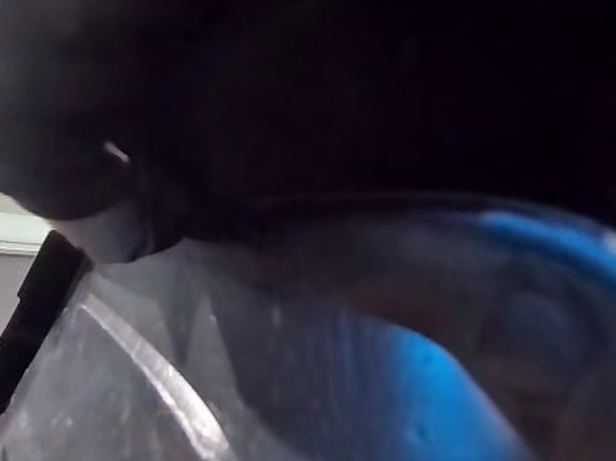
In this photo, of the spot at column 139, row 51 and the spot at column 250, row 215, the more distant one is the spot at column 250, row 215.
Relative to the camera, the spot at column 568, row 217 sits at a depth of 0.08 meters.
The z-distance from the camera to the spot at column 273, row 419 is 0.09 meters.
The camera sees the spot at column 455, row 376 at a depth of 0.08 meters.
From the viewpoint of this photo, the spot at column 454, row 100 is 0.08 meters away.
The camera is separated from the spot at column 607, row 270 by 0.08 meters.
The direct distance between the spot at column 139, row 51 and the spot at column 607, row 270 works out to 0.09 meters.
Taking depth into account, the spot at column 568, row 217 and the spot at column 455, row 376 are 0.03 meters apart.
